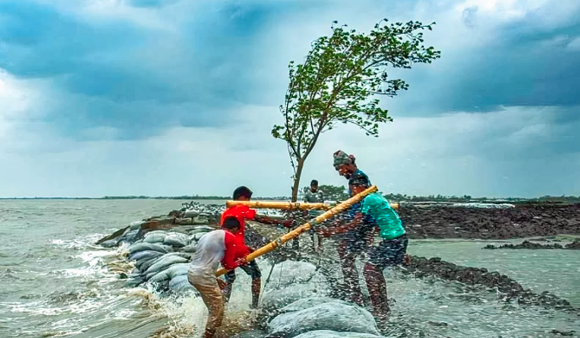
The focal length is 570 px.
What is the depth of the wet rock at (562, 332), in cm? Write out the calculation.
Opposite edges: (549, 331), (574, 333)
True span ≈ 29.4 cm
Apparent span = √((574 − 549)² + (333 − 331)²) = 25 px
Distance from the camera = focal length × true span / apparent span = 570 × 29.4 / 25 = 670.3 cm
